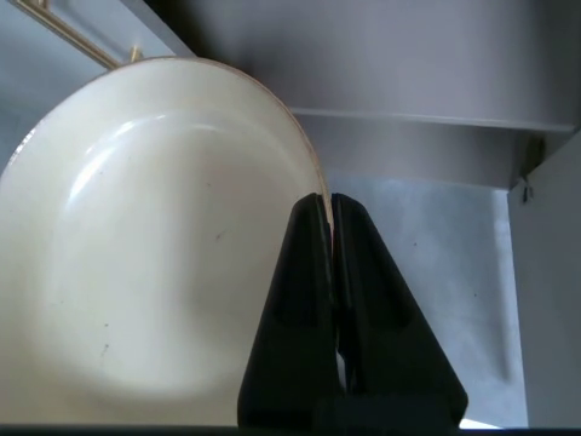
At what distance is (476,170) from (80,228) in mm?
634

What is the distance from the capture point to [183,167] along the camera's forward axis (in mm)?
183

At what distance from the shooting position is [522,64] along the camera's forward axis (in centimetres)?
42.3

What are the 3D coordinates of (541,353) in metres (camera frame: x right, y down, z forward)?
(0.315, 0.169, 0.482)

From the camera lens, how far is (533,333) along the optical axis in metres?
0.521

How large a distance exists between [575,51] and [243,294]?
1.480 feet

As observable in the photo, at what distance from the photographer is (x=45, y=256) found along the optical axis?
7.18 inches

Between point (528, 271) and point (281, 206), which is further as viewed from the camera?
point (528, 271)

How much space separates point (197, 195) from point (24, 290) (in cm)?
8.7

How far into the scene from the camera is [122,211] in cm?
18.8

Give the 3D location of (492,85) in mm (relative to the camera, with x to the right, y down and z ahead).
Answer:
(225, -148, 431)

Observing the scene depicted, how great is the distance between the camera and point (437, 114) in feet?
1.462

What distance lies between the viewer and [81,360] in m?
0.175

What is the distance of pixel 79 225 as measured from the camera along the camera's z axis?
18.8cm

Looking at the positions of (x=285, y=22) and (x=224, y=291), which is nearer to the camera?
(x=224, y=291)

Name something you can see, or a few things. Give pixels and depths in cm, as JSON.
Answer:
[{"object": "plate", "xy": [143, 230], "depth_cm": 18.6}]

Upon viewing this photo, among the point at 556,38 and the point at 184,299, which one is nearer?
the point at 184,299

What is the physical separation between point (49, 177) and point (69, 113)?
0.031 m
